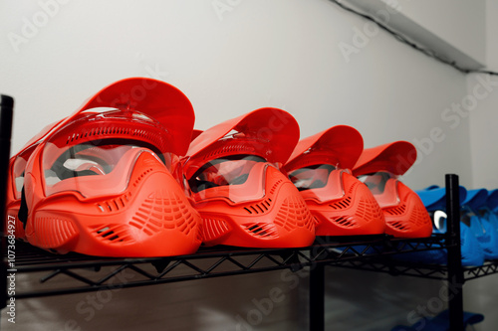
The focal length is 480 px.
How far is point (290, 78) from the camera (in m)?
1.248
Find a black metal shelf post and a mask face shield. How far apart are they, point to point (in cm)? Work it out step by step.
Black metal shelf post: pixel (453, 253), depth ≈ 93.0 cm
Mask face shield: pixel (101, 152), depth ≈ 58.7 cm
Offset across the image ≈ 60.5 cm
Depth offset = 93.0 - 58.7 = 34.3 cm
Straight-line distance = √(offset across the image² + depth offset²) = √(60.5² + 34.3²) = 69.5 cm
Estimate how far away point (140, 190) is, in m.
0.546
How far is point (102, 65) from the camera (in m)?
0.920
